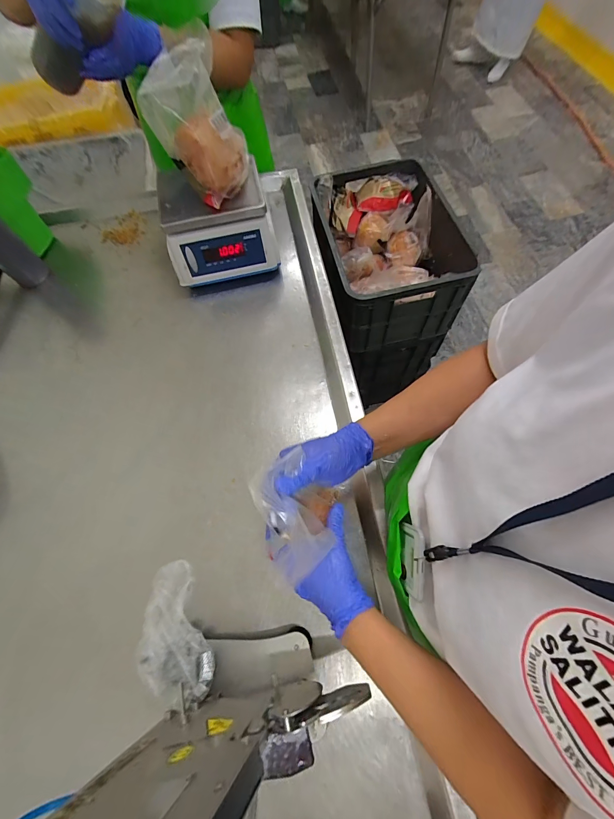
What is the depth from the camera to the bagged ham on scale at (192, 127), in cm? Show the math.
Edges: (165, 50), (219, 209)
True size across the line of sight ~ 29.9 cm
Apparent size = sqrt((219 - 165)**2 + (209 - 50)**2) = 168 px
Focal length ~ 320 px
Distance from the camera = focal length * true size / apparent size = 320 * 29.9 / 168 = 57.0 cm
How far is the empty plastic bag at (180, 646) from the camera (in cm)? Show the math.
Edges: (158, 571), (194, 708)
True size across the line of sight ~ 19.8 cm
Apparent size = sqrt((194 - 158)**2 + (708 - 571)**2) = 142 px
Distance from the camera = focal length * true size / apparent size = 320 * 19.8 / 142 = 44.6 cm
